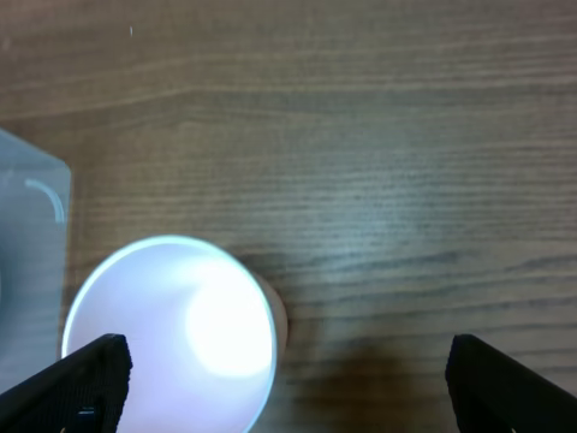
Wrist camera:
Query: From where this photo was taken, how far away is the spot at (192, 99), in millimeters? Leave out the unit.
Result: 241
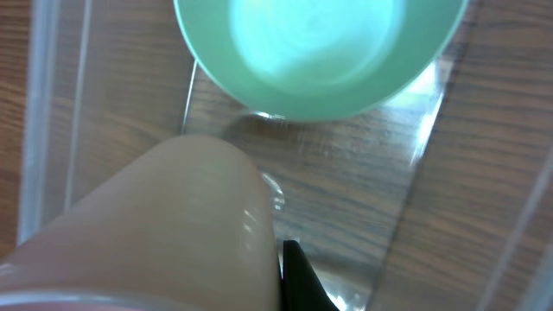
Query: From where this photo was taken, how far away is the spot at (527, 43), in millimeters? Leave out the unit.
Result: 158
